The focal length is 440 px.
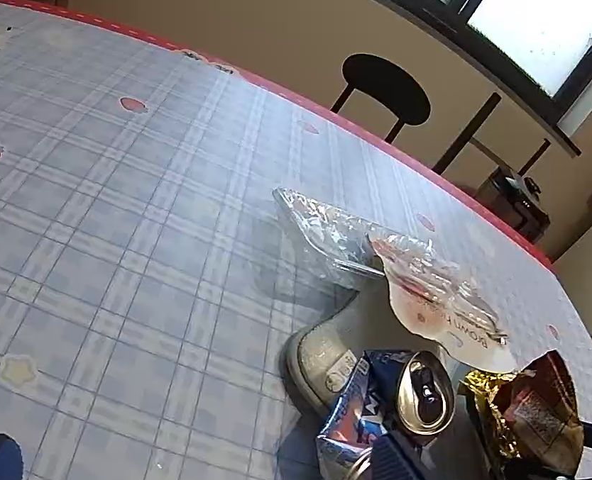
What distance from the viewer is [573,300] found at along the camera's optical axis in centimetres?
166.2

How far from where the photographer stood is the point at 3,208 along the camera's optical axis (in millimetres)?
231

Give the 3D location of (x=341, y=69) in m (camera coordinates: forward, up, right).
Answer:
(1.330, 0.546, 0.163)

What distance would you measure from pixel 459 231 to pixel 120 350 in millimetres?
485

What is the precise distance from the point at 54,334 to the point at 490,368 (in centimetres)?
26.6

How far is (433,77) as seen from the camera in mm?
1375

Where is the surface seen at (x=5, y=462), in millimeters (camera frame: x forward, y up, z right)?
(77, -52, -68)

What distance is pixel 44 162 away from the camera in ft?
0.91

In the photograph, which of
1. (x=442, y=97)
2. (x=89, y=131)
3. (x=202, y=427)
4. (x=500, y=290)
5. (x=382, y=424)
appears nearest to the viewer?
(x=202, y=427)

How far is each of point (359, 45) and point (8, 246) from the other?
1.28m

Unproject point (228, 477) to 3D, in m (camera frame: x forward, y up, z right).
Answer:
(0.192, -0.117, -0.030)

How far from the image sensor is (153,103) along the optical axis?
1.333 feet

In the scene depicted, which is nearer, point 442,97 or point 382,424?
point 382,424

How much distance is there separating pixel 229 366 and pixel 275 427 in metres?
0.04

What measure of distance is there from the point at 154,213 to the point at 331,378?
6.41 inches

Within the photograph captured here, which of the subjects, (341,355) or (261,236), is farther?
(261,236)

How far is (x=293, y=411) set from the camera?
0.24 metres

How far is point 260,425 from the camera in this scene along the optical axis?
0.22 metres

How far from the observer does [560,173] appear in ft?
5.46

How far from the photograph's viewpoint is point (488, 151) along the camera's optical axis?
1587 mm

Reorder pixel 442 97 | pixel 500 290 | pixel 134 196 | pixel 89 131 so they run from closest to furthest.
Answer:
pixel 134 196 < pixel 89 131 < pixel 500 290 < pixel 442 97

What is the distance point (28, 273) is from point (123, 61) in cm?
33.0

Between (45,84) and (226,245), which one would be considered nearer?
(226,245)
